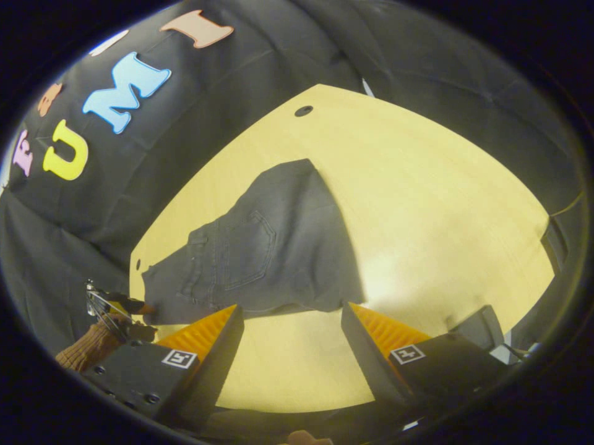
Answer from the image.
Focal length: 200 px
- farther from camera (the surface at (x=271, y=102) vs the surface at (x=209, y=330)): The surface at (x=271, y=102).
- the table at (x=450, y=210) depth from viewpoint: 20.2 centimeters.
- far object the surface at (x=354, y=104) vs the surface at (x=210, y=356): The surface at (x=354, y=104).
- farther target (the surface at (x=187, y=122), the surface at (x=232, y=327)): The surface at (x=187, y=122).
